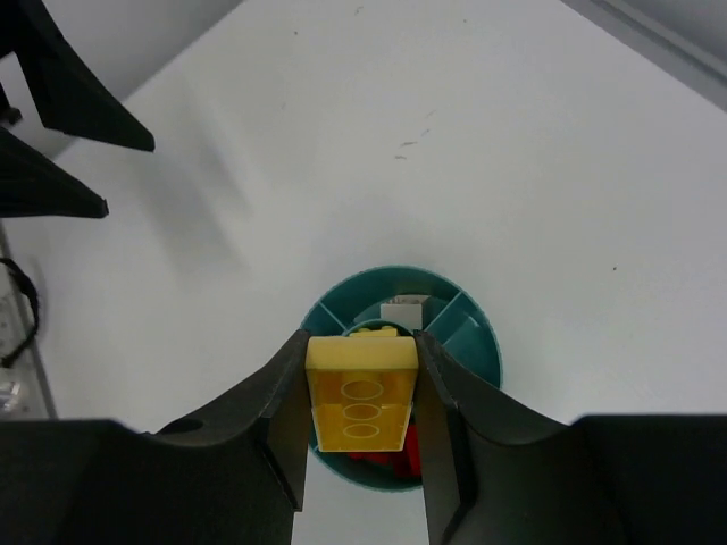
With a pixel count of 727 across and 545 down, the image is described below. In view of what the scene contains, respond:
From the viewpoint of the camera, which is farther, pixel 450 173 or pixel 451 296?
pixel 450 173

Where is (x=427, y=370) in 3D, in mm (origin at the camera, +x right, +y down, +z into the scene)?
(14, 23, 109)

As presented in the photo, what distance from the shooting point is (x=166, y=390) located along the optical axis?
1.486 ft

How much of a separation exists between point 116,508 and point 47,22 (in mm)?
346

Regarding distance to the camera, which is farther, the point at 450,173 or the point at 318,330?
the point at 450,173

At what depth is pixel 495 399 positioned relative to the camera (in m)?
0.089

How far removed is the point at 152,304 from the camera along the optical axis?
49.0 centimetres

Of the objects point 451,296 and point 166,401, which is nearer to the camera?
point 451,296

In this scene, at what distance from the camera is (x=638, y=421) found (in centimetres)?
3.4

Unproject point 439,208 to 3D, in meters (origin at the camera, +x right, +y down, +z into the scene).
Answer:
(0.064, -0.066, 0.425)

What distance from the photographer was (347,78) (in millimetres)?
505

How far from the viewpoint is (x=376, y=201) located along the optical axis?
0.447m

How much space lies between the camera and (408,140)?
45.7 centimetres

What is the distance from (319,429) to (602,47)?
0.455 m

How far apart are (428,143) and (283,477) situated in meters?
0.409

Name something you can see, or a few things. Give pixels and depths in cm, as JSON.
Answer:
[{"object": "yellow lego", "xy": [361, 392], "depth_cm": 13.2}, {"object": "dish", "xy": [475, 337], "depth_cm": 34.9}]

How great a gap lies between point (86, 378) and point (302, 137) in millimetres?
357

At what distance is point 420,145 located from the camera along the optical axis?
0.451m
